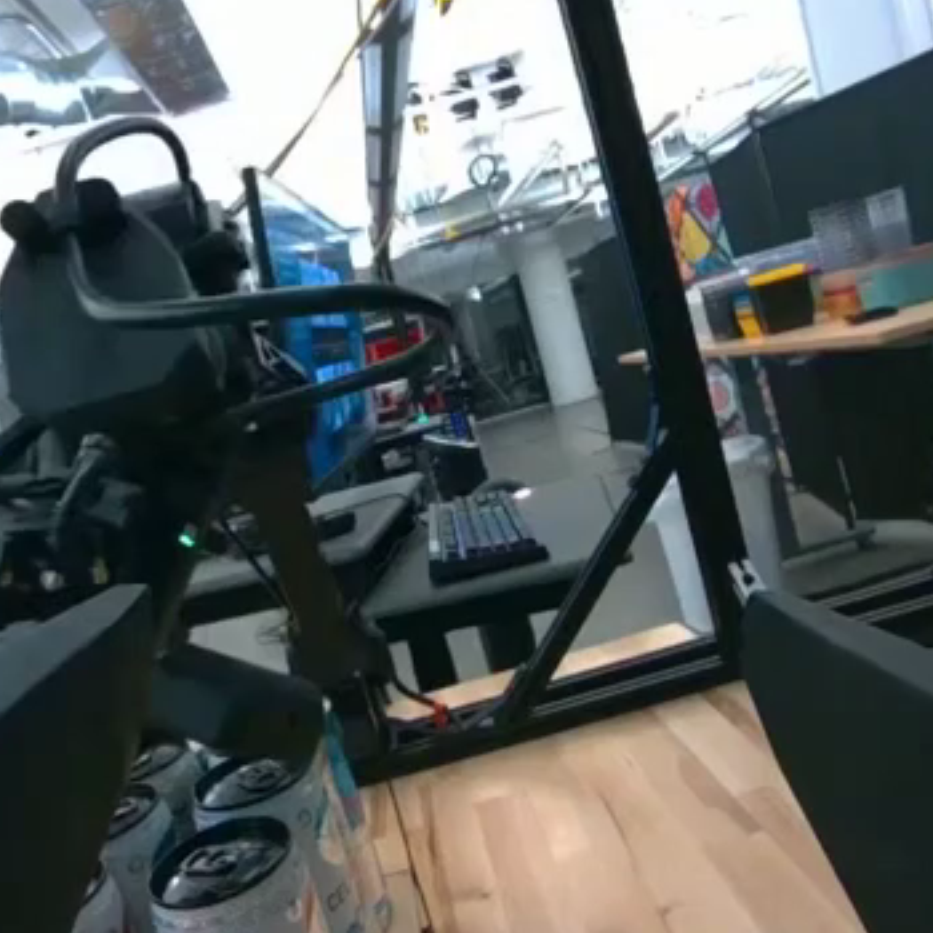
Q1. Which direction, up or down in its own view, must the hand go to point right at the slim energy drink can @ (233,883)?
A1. down

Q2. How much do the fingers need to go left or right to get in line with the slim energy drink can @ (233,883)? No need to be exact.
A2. left: 6 cm

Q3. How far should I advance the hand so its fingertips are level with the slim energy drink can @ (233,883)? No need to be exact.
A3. 14 cm

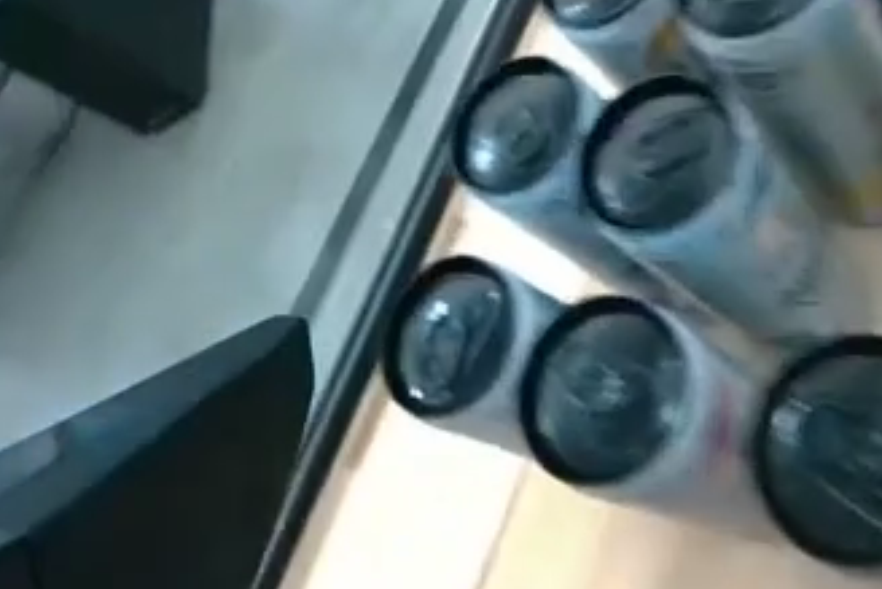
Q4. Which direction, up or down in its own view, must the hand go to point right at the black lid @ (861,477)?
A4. down

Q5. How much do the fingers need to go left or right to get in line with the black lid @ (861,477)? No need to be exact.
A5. right: 6 cm

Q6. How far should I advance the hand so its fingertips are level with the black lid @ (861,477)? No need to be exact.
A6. 7 cm

